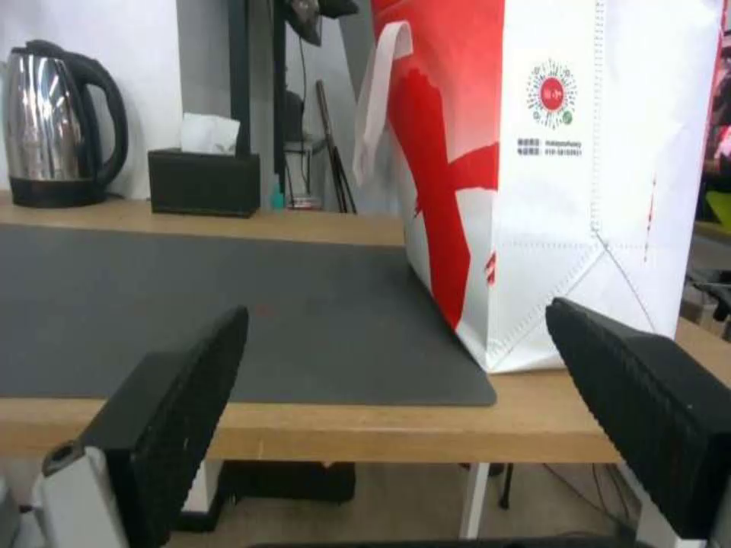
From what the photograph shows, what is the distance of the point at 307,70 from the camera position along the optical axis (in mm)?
2636

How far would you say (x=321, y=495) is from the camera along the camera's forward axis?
1.219 m

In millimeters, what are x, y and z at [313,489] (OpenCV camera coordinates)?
(-180, 525, 1227)

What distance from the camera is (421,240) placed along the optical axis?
393 mm

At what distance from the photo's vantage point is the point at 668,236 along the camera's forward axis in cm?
32.3

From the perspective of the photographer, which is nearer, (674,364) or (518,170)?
(674,364)

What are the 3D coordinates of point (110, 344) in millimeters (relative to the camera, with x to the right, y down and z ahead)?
(-238, 45, 338)

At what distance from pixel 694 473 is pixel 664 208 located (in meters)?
0.326

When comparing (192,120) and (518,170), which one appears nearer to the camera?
(518,170)

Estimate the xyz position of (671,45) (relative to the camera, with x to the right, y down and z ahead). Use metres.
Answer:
(0.251, -0.145, 0.301)

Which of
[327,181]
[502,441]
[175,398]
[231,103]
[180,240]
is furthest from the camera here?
[327,181]

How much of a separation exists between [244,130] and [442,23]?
30.20 inches

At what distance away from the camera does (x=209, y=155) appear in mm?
765

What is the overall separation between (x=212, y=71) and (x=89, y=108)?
11.27 inches

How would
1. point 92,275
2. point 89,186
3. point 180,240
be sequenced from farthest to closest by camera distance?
1. point 89,186
2. point 180,240
3. point 92,275

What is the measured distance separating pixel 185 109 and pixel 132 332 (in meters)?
0.613

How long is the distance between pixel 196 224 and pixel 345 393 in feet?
1.753

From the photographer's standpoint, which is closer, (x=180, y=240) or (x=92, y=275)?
(x=92, y=275)

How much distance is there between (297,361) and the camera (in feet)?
1.105

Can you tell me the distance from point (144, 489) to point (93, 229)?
0.712 meters

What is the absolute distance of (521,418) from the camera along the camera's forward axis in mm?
293

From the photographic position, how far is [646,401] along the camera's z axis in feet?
0.261

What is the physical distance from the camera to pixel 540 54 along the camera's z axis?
0.300 m
